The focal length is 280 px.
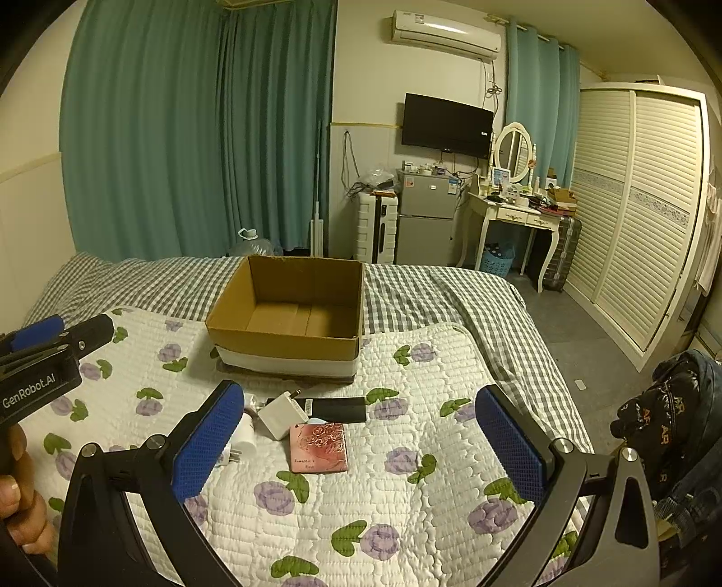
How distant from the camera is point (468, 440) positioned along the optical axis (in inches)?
11.26

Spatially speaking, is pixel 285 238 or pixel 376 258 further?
pixel 285 238

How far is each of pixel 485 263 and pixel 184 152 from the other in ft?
7.39

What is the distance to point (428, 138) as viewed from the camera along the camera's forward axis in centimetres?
179.5

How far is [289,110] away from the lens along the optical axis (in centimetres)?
174.2

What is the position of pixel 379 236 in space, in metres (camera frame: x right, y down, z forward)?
(0.131, -0.451, 1.860)

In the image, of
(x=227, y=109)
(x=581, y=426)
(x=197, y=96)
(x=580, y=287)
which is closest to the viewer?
(x=581, y=426)

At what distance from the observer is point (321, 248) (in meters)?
2.34

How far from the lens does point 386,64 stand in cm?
153.5

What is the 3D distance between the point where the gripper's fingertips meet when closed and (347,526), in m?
0.22

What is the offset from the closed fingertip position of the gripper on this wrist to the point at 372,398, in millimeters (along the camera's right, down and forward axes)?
(16, 103, 260)

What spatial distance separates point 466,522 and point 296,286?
0.46 metres

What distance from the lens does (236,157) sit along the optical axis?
6.257 feet

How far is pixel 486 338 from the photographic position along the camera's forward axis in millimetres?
450

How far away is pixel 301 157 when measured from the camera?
1.97m

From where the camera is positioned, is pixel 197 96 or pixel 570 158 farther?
pixel 570 158

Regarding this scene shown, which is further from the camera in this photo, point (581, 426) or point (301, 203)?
point (301, 203)

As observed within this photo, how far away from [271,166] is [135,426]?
2.17 meters

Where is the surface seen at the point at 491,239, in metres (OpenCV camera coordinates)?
(1.071, -0.518, 2.051)

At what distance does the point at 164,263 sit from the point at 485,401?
0.82 meters

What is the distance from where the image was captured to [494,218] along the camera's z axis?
5.661ft

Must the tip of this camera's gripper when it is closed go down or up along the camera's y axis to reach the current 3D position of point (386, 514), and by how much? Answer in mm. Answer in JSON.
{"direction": "down", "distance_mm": 191}

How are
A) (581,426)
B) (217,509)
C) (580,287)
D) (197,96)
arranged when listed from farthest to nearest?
(580,287)
(197,96)
(581,426)
(217,509)

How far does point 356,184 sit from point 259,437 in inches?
80.98

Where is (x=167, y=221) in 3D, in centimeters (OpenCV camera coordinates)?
(-112.9, -47.4, 130.0)

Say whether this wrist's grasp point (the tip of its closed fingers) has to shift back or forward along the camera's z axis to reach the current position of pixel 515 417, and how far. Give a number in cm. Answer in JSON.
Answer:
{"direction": "back", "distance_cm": 5.2}

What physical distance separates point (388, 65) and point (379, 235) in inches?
54.50
